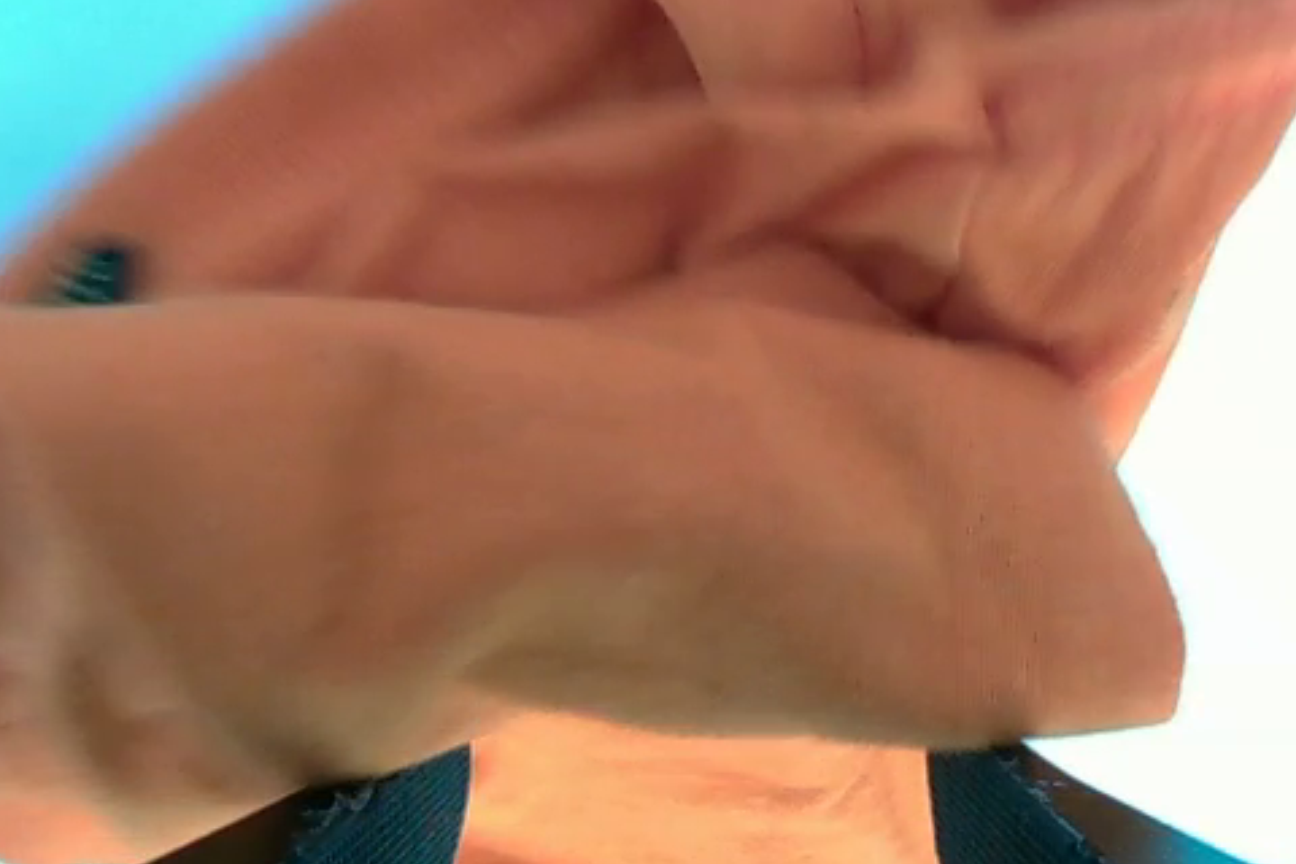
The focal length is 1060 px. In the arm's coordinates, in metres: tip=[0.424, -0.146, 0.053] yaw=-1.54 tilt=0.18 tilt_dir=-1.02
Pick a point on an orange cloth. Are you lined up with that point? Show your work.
Orange cloth: pixel (622, 390)
Going straight down, the gripper lands at: (657, 524)
Error right in the picture: about -0.006 m
Error up in the picture: about 0.055 m
Picture right, in the arm's axes = (cos(yaw), sin(yaw)) = (cos(-1.54), sin(-1.54)) = (0.031, -1.000)
Picture up, in the arm's axes = (-sin(yaw), cos(yaw)) = (1.000, 0.031)
Move = error right * picture right + error up * picture up = -0.006 * (0.031, -1.000) + 0.055 * (1.000, 0.031) = (0.055, 0.008) m
New position = tip + move = (0.424, -0.146) + (0.055, 0.008) = (0.479, -0.138) m
Distance to move = sqrt(0.055^2 + 0.008^2) = 0.056 m
Lined up (within 0.02 m)? 0.056 >= 0.02, so no
